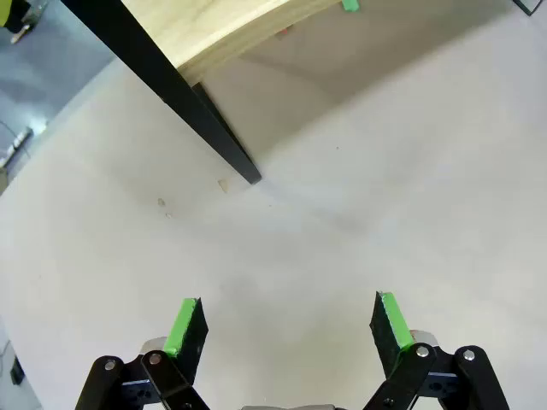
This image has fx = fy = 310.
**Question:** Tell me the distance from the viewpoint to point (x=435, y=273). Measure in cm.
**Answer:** 22.2 cm.

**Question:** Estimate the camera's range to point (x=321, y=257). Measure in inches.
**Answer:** 9.3 in.

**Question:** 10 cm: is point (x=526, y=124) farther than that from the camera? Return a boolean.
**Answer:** True

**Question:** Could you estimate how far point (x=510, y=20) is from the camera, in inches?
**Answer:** 9.4 in.

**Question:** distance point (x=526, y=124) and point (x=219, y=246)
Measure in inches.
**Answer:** 12.2 in.

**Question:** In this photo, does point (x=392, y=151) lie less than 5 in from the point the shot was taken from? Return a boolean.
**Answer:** False

